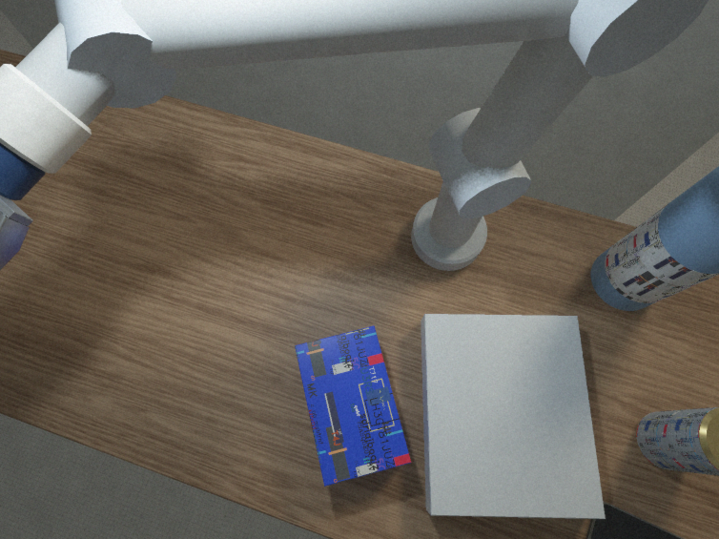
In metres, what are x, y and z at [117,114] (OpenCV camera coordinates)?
(-0.376, -0.242, 0.737)

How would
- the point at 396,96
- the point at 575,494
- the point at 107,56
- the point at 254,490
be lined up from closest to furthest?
1. the point at 107,56
2. the point at 575,494
3. the point at 254,490
4. the point at 396,96

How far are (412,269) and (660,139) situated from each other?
0.648 metres

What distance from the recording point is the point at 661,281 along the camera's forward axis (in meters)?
0.529

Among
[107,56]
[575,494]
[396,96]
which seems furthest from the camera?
[396,96]

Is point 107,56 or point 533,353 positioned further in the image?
point 533,353

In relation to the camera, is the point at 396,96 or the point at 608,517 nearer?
the point at 608,517

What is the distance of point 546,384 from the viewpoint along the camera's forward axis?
1.833 ft

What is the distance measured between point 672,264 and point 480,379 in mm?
236

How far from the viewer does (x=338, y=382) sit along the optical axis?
1.783 feet

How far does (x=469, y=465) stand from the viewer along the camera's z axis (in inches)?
20.89

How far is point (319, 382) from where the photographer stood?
1.783 feet

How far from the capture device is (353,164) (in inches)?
27.77

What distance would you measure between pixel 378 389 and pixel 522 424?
170mm

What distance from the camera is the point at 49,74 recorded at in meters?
0.338

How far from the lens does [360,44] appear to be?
1.085 feet

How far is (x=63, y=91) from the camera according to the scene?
34.3cm

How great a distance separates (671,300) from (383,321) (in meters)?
0.384

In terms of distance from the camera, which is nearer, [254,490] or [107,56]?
[107,56]

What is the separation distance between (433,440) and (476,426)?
0.052 meters

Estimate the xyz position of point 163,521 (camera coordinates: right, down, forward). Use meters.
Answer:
(-0.568, 0.730, 1.371)

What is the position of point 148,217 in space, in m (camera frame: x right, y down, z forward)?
(-0.303, -0.075, 0.679)

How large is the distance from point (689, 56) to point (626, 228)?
0.334 m
